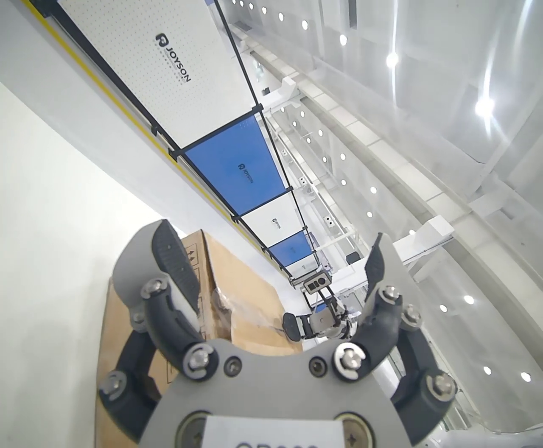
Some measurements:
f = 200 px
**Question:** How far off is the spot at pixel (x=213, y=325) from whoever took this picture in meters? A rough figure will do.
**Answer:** About 0.2 m

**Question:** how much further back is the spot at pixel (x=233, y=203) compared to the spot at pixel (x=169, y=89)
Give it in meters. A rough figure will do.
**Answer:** About 1.4 m

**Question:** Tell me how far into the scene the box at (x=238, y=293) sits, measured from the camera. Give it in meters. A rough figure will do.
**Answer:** About 0.3 m

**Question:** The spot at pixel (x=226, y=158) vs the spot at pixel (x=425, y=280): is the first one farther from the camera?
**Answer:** No

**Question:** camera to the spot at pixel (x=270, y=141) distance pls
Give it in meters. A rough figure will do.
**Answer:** About 2.6 m

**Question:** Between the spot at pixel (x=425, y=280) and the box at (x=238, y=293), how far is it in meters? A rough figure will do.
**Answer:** About 8.4 m

